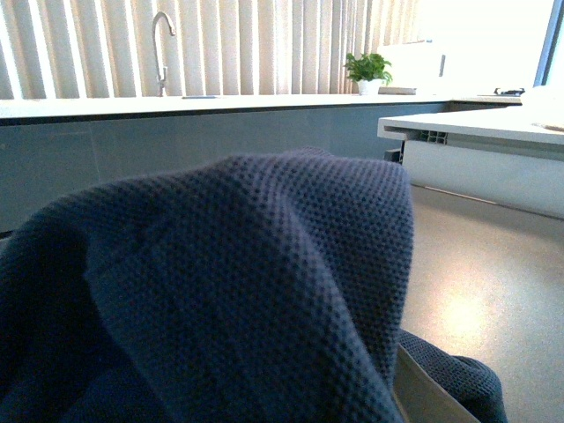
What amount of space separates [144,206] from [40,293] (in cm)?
3.3

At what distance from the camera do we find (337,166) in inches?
2.69

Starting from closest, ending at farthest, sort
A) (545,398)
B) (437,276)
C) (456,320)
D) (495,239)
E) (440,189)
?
(545,398)
(456,320)
(437,276)
(495,239)
(440,189)

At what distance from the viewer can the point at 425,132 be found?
0.679m

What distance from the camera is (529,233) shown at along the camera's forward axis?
1.484 ft

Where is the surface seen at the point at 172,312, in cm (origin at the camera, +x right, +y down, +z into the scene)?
(-2.0, 1.7, 6.3)

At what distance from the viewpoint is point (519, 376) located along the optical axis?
21.6 cm

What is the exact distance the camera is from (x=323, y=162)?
0.068 metres

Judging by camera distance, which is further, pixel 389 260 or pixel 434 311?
pixel 434 311

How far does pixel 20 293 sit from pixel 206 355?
0.138ft

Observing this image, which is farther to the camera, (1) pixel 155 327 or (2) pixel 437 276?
(2) pixel 437 276

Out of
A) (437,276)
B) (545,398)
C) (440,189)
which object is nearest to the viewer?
(545,398)

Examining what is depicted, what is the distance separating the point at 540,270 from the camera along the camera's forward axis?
350 millimetres

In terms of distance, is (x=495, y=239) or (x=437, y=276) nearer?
(x=437, y=276)

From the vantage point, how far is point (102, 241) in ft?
0.215

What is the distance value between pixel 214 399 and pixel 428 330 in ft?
0.773

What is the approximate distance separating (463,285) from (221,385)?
31.8cm

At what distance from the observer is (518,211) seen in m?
0.530

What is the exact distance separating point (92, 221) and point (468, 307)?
11.81 inches

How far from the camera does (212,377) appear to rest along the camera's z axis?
6.2 cm

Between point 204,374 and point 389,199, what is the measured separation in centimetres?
4.7

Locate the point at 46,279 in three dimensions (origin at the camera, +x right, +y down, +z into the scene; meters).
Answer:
(-0.049, 0.013, 0.072)

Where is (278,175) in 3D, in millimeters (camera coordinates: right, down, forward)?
(-1, -7, 64)
